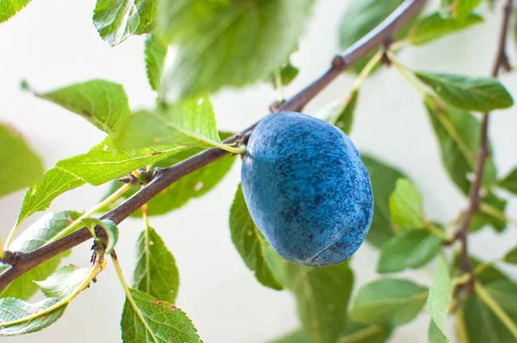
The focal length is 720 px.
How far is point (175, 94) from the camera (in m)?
0.131
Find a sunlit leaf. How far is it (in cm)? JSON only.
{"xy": [114, 161], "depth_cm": 17.2}
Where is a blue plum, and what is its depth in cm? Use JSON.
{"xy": [307, 190], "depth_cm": 16.3}
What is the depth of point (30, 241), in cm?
20.8
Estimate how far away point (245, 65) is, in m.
0.135
